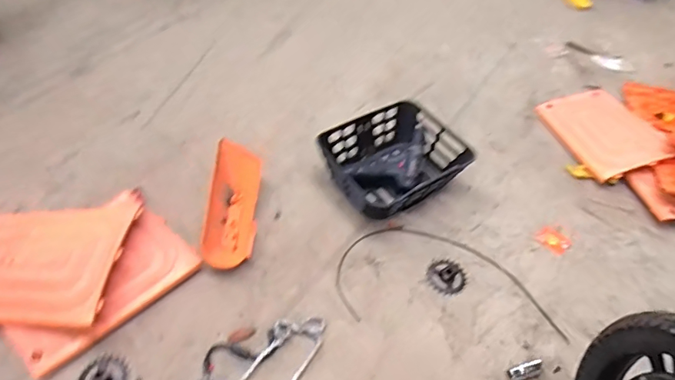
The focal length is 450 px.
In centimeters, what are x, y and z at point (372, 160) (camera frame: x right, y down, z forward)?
(9.2, -7.8, 119.0)

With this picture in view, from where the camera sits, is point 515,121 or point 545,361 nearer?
point 545,361

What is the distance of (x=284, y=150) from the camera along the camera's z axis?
47.61 inches

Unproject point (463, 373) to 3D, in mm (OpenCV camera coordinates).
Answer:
(238, 345, 846)

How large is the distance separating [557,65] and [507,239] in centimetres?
84.3

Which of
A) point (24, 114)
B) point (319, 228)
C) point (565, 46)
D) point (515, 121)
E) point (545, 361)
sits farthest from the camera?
point (565, 46)

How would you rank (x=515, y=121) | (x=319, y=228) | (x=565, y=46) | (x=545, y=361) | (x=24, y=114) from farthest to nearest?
(x=565, y=46), (x=515, y=121), (x=24, y=114), (x=319, y=228), (x=545, y=361)

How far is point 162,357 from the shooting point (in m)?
0.82

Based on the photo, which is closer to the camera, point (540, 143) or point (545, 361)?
point (545, 361)

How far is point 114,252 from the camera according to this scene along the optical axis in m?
0.87

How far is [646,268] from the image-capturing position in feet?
3.41

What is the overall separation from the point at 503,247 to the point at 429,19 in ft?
3.40

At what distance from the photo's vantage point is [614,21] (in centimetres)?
179.6

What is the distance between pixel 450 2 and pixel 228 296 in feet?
4.84

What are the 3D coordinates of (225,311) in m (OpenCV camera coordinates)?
(-0.218, 0.236, 0.878)

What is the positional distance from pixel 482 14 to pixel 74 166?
1.50 meters

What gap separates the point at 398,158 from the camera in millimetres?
1150

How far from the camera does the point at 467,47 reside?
62.54 inches

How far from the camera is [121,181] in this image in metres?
1.10

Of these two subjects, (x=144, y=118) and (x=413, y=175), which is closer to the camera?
(x=413, y=175)

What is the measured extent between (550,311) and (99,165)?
1.08m

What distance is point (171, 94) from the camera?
1.31 m

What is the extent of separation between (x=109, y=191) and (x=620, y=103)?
1.50m
